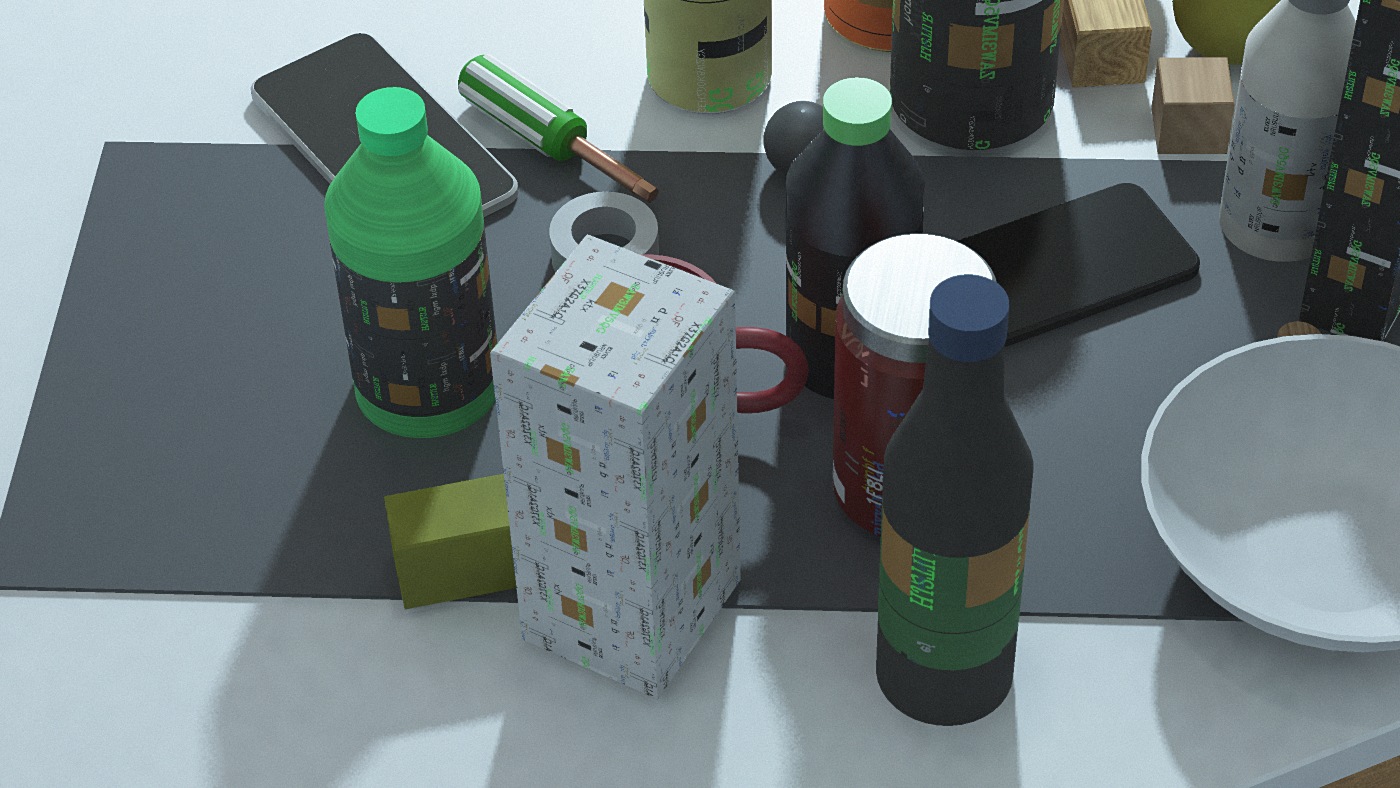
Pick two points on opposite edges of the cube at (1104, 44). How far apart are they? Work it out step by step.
True span ≈ 4.6 cm
Edges: (1061, 44), (1149, 44)
Span in pixels = 1149 − 1061 = 88 px
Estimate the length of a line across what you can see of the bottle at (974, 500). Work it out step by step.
True span ≈ 5.9 cm
Edges: (882, 496), (1029, 503)
Span in pixels = √((1029 − 882)² + (503 − 496)²) = 147 px
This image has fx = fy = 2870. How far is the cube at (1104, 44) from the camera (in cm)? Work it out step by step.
Distance = focal length × true span / span in pixels = 2870 × 4.6 / 88 = 150.0 cm
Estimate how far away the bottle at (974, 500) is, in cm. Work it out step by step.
Distance = focal length × true span / span in pixels = 2870 × 5.9 / 147 = 115.2 cm
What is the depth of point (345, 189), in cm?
126.2
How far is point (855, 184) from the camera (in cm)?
126.6
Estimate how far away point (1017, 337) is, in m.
1.38
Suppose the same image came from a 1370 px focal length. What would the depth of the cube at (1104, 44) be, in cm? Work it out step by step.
Distance = focal length × true span / span in pixels = 1370 × 4.6 / 88 = 71.6 cm
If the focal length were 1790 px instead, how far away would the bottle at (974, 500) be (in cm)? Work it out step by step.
Distance = focal length × true span / span in pixels = 1790 × 5.9 / 147 = 71.8 cm
